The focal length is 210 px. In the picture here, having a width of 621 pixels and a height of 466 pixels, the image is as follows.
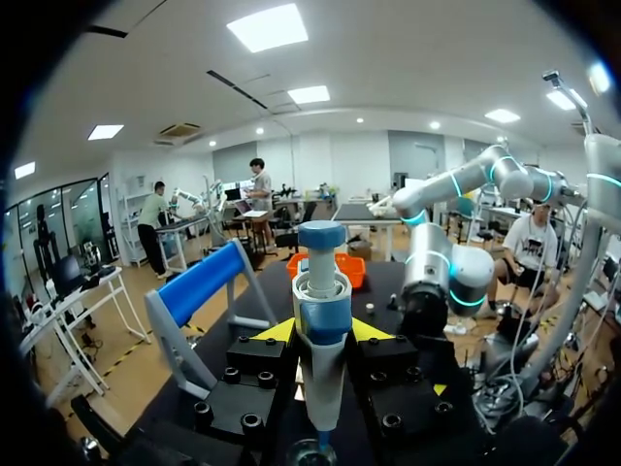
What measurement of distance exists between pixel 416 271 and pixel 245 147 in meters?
6.371

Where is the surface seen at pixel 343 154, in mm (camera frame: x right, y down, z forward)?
(598, -2375, 5180)

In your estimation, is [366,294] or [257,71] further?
[257,71]

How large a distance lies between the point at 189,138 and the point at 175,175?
3.948 feet

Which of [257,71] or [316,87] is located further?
[316,87]

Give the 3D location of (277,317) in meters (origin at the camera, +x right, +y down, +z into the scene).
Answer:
(-0.137, 0.235, 0.608)

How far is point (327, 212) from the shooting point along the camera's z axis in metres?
4.211

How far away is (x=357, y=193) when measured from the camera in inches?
213.81

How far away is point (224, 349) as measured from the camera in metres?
0.459

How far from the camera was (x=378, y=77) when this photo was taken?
6.856ft

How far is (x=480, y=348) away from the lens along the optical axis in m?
0.841

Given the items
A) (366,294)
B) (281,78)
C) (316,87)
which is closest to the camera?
(366,294)

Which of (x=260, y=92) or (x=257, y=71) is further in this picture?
(x=260, y=92)

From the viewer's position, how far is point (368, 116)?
3777 mm

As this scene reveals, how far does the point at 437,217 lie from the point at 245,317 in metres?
2.707

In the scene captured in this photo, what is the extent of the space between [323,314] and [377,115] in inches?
182.20

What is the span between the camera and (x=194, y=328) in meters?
1.548

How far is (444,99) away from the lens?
2.436m

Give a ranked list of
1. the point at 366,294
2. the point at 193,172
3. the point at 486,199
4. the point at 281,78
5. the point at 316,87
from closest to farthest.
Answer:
the point at 366,294
the point at 281,78
the point at 316,87
the point at 486,199
the point at 193,172

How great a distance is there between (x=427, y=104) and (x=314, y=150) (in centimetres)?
313.2

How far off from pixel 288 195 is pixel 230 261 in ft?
15.421

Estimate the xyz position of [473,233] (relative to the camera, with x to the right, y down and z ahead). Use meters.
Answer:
(3.131, -0.196, 3.371)

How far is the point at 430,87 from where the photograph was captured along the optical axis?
2147 millimetres
